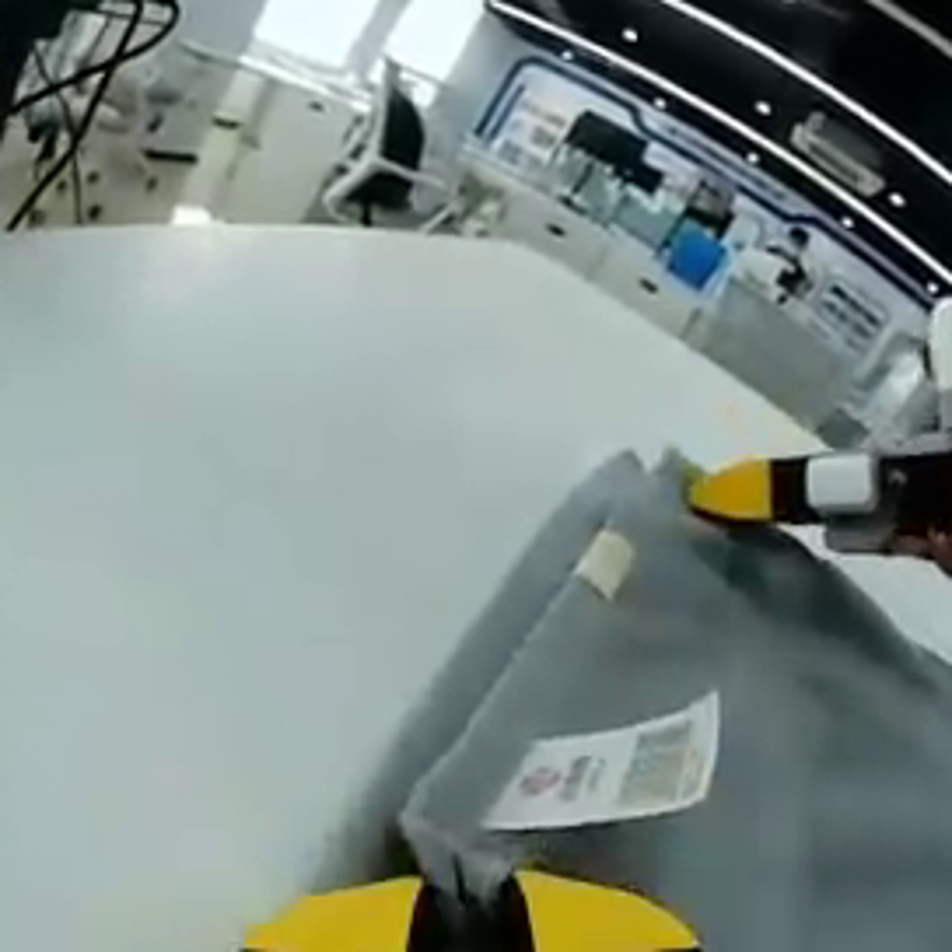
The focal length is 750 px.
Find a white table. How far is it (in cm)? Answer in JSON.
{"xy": [176, 533], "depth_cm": 17.6}
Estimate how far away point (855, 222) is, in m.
5.626
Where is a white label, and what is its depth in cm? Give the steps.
Position in the image: (607, 764)
Opposite edges: (487, 809), (717, 745)
Size in the image = √((717 − 487)² + (809 − 745)²) = 239 px
True size ≈ 4.7 cm
Distance = focal length × true size ÷ size in the image = 750 × 4.7 ÷ 239 = 14.7 cm
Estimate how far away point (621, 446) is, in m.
0.433
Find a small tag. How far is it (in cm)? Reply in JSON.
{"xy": [610, 565], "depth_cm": 25.6}
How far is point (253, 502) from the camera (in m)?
0.203
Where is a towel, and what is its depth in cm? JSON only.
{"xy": [876, 813], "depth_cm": 21.4}
